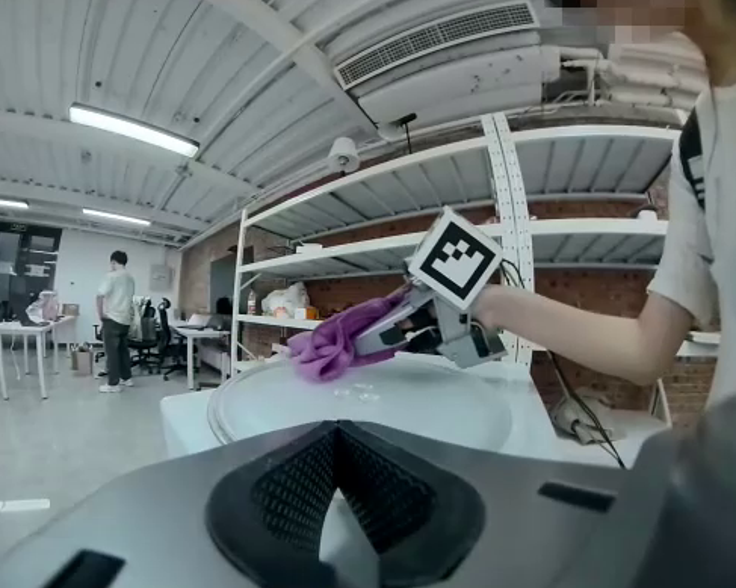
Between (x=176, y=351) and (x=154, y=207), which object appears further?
(x=154, y=207)

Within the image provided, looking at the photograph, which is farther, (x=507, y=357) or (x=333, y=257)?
(x=333, y=257)

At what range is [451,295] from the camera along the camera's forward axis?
0.205 meters

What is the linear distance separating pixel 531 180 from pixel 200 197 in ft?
14.283

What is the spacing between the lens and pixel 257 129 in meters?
1.948

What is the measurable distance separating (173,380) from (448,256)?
379.4 cm

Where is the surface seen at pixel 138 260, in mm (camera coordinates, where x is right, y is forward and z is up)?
(-5339, 3789, 914)

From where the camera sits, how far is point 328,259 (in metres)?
1.396

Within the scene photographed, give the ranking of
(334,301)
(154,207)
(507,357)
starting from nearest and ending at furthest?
1. (507,357)
2. (334,301)
3. (154,207)

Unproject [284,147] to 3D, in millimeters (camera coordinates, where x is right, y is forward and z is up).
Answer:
(-901, 2287, 1710)

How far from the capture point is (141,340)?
8.384 feet

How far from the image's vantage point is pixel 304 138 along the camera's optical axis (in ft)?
7.154

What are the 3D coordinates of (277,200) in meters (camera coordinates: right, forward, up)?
(-1.201, 2.850, 1.301)

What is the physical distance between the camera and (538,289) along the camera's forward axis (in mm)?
1292

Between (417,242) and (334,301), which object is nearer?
(417,242)

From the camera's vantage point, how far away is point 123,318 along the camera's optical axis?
177.4 cm

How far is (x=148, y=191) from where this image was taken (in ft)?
8.513

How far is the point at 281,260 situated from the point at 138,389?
2.661m

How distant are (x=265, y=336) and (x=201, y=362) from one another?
6.750 ft

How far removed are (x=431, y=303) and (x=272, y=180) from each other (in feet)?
11.401

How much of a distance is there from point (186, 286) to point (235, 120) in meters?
4.174

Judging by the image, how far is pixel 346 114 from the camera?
1882 millimetres

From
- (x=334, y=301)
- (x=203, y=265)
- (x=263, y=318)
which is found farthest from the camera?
(x=203, y=265)
